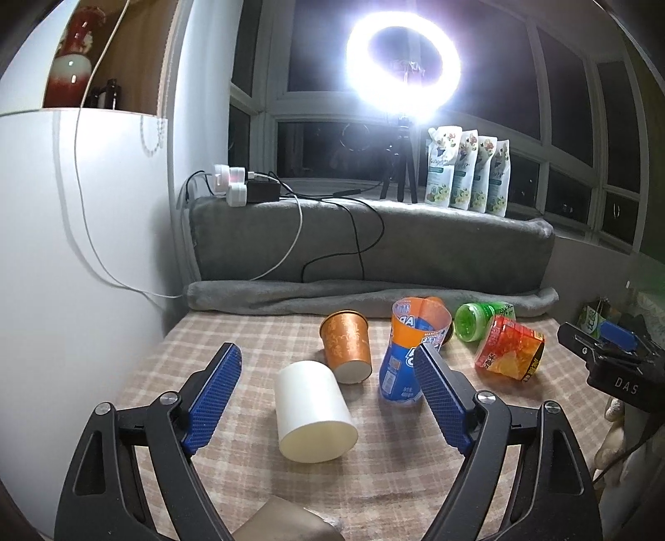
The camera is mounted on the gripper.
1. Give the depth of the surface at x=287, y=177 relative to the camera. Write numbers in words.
one hundred nineteen centimetres
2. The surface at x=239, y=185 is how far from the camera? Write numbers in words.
forty-two centimetres
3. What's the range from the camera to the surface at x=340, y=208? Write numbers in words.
forty-five centimetres
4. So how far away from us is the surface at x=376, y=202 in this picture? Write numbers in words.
forty-six centimetres
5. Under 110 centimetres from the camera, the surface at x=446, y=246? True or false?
true
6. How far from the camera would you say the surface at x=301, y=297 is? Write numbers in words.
forty-eight centimetres
